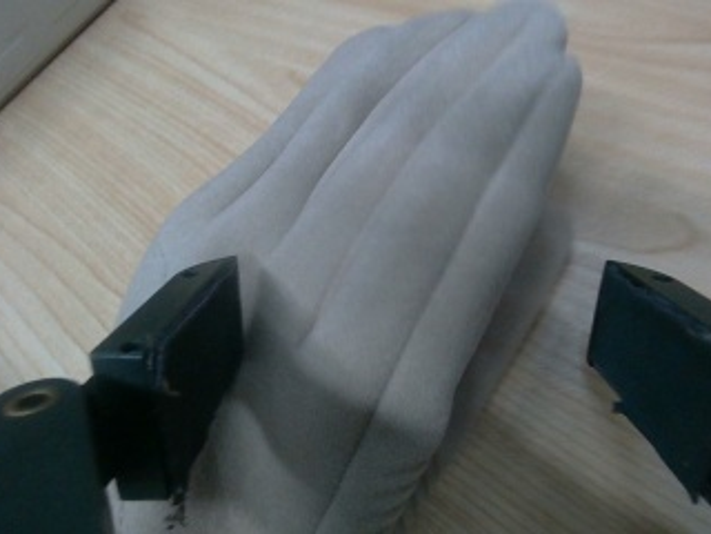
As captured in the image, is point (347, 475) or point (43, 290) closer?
point (347, 475)

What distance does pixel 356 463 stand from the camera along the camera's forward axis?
3.35 inches

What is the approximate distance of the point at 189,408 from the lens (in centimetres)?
7.5

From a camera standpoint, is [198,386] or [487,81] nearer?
[198,386]

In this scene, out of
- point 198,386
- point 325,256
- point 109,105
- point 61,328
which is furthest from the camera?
point 109,105

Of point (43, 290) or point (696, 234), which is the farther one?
point (43, 290)

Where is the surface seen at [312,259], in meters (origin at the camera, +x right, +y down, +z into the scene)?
(-0.009, -0.002, 0.099)

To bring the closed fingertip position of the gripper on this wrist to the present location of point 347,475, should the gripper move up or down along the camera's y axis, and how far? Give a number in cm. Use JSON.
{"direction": "down", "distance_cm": 3.0}

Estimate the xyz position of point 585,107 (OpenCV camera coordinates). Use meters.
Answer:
(0.066, -0.045, 0.135)

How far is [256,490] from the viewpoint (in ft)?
0.286

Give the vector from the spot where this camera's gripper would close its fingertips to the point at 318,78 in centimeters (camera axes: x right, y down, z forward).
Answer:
(-2.3, -6.3, 3.2)

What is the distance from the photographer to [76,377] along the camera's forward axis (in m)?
0.146

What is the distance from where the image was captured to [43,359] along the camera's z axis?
0.154 meters

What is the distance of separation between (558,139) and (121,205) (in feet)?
0.483

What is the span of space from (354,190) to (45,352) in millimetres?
120

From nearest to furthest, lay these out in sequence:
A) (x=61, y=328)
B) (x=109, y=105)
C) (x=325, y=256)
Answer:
(x=325, y=256), (x=61, y=328), (x=109, y=105)

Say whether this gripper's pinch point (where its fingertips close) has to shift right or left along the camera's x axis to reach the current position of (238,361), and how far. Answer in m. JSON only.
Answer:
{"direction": "left", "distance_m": 0.035}

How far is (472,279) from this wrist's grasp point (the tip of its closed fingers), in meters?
0.024

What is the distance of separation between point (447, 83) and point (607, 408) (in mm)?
78

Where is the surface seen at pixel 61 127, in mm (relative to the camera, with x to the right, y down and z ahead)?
(-125, -59, 207)

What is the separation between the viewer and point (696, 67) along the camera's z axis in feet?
0.427

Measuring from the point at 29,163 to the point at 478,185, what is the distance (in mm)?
194

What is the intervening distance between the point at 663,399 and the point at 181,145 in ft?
0.550

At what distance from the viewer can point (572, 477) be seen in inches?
3.85

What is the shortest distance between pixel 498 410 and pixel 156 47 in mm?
204

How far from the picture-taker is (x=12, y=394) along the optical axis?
6.4cm

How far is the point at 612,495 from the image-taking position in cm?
9.4
